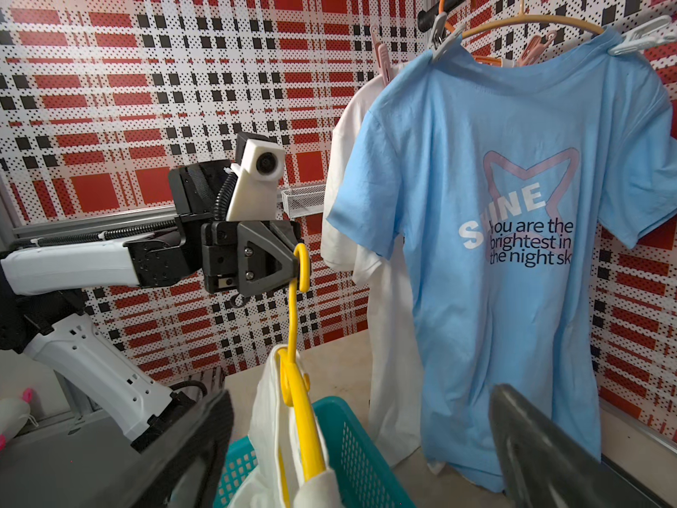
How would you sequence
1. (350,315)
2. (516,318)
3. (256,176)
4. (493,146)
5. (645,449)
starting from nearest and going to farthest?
(256,176)
(493,146)
(516,318)
(645,449)
(350,315)

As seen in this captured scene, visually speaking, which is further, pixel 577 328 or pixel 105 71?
pixel 105 71

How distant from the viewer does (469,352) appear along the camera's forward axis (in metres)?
0.39

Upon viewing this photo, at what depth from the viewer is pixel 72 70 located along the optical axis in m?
0.59

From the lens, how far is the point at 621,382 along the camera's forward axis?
21.27 inches

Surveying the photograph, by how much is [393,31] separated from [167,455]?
948mm

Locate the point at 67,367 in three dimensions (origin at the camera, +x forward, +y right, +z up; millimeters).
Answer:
(440, -389, -153)

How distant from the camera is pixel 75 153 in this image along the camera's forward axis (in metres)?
0.62

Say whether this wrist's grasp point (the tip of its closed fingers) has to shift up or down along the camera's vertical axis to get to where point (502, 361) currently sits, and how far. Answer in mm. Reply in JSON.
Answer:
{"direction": "down", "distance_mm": 102}

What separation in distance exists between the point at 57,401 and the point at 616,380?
1273 millimetres

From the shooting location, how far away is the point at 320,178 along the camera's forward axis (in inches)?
31.38

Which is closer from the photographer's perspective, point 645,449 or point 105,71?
point 645,449

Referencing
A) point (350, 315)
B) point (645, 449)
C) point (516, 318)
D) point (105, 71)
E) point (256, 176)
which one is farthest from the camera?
point (350, 315)

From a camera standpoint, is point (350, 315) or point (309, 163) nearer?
point (309, 163)

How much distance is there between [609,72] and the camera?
0.35 m

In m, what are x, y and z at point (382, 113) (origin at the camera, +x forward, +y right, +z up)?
(0.348, 0.056, 0.163)

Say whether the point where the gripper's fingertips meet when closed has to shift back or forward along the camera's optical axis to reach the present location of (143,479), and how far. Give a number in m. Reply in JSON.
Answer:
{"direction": "back", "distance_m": 0.034}

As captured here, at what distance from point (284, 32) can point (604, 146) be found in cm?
68.8

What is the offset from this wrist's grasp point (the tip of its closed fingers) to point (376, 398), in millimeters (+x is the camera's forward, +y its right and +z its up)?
(432, 66, -200)

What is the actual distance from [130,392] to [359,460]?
1.189ft

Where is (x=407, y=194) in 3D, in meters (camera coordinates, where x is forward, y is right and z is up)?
(0.391, 0.098, 0.078)

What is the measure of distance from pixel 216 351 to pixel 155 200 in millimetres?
402

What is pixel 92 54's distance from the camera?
59.0cm

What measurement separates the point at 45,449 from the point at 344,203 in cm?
83.1

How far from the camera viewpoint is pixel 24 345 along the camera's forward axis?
42.0cm

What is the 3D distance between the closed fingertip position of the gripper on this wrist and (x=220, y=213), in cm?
25.5

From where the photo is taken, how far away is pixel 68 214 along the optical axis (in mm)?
643
